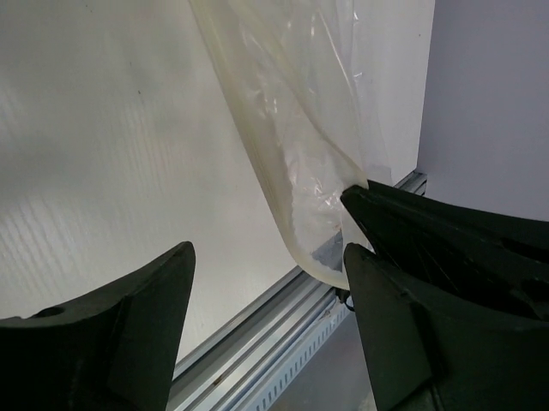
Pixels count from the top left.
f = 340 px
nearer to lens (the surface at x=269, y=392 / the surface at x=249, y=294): the surface at x=249, y=294
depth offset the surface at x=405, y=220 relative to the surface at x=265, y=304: -0.22 m
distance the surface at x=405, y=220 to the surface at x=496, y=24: 0.65 m
